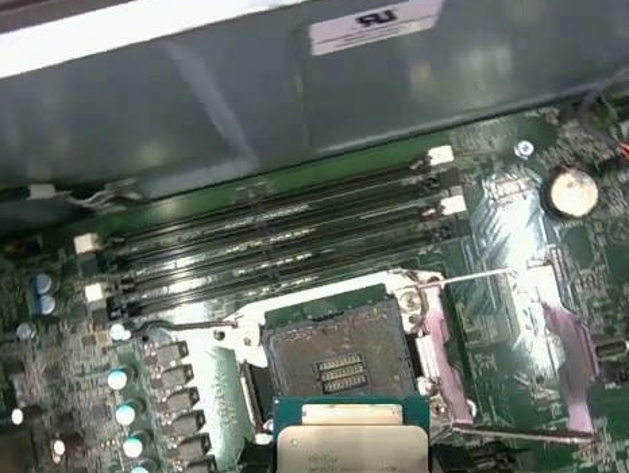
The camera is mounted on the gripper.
The socket at 336,362 or the point at 209,45: which one is farther away from the camera? The socket at 336,362 is more distant.
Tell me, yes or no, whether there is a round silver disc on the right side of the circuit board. Yes, there is a round silver disc on the right side of the board.
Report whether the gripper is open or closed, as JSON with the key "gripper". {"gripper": "open"}
Need depth of the point at 510,323 from the camera. Give it in millimeters. 227 mm.
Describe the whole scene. A green computer circuit board lies inside a grey metal case, with a row of long dark slots across its middle. Below the slots, a metal frame surrounds a square socket, and a processor chip with a silver-coloured top is at the bottom edge of the photo. Small components, including cylinders with pale blue tops, are on the left.
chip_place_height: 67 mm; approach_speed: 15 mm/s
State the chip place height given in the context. The chip place height is 67 mm.
